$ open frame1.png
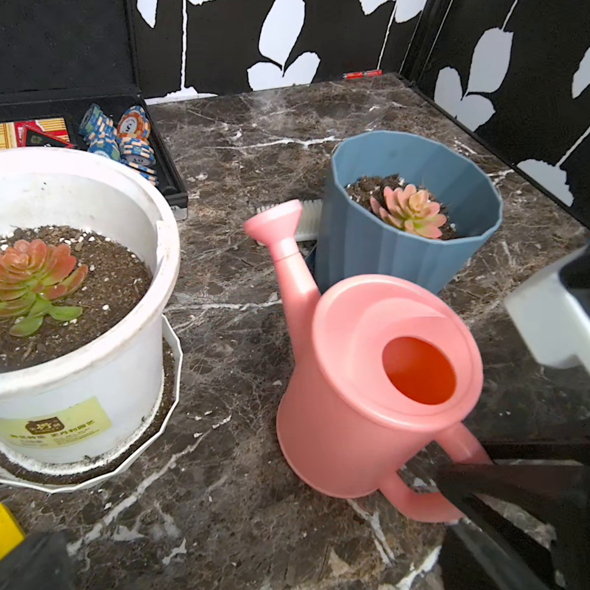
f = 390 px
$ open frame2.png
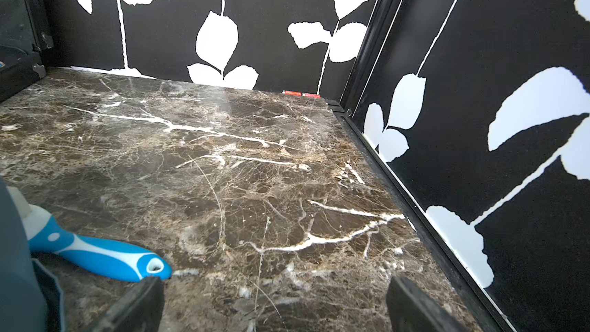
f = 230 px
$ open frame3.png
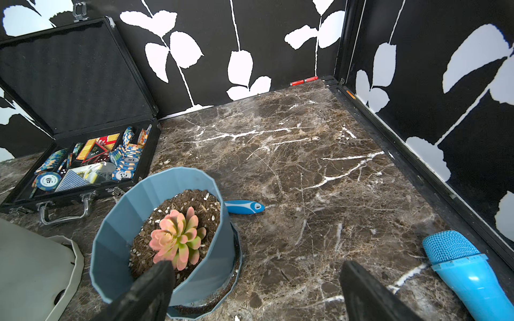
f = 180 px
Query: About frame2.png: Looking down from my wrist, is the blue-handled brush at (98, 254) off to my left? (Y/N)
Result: Y.
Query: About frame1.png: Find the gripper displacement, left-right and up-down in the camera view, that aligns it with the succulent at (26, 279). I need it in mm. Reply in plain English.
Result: For a straight-on approach to the succulent at (26, 279), shift the end effector 131 millimeters to the left and 7 millimeters up.
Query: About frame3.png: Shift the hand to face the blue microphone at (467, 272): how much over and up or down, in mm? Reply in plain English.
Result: The end effector points straight at the blue microphone at (467, 272) after shifting 224 millimeters to the right and 91 millimeters down.
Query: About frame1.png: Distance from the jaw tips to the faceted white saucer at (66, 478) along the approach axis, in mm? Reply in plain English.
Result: Moving straight along its axis, the tool tip reaches the level of the faceted white saucer at (66, 478) after 136 millimeters.
